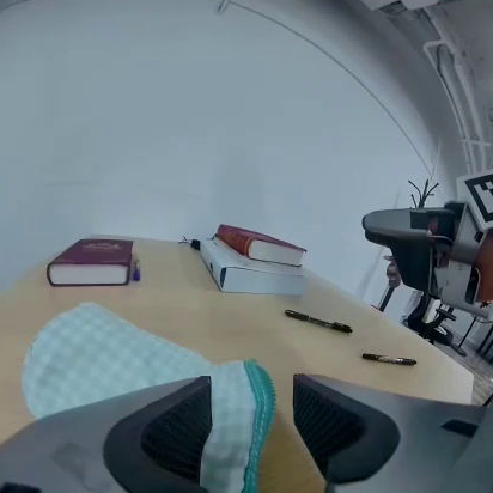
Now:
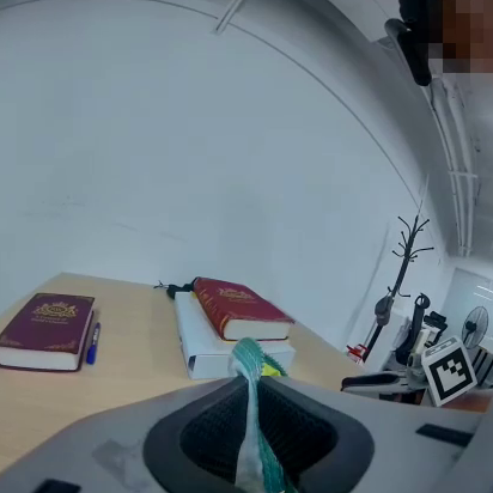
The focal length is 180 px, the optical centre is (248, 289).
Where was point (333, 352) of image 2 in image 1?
[348, 296]
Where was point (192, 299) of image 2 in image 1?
[216, 242]
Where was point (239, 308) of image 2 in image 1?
[260, 238]
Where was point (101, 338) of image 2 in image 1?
[141, 267]
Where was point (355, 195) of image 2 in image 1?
[364, 158]
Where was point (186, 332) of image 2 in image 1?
[215, 257]
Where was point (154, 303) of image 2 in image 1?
[181, 251]
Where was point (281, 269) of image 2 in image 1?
[294, 227]
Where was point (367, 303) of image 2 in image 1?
[379, 268]
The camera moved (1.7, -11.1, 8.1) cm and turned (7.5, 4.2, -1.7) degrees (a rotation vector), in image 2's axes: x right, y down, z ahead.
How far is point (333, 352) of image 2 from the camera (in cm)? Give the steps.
Same point in image 1: (348, 296)
Lens distortion: too large to triangulate
Estimated depth ≈ 58.0 cm
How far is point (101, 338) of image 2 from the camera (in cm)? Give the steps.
Same point in image 1: (141, 267)
Lens distortion: too large to triangulate
Estimated depth ≈ 31.6 cm
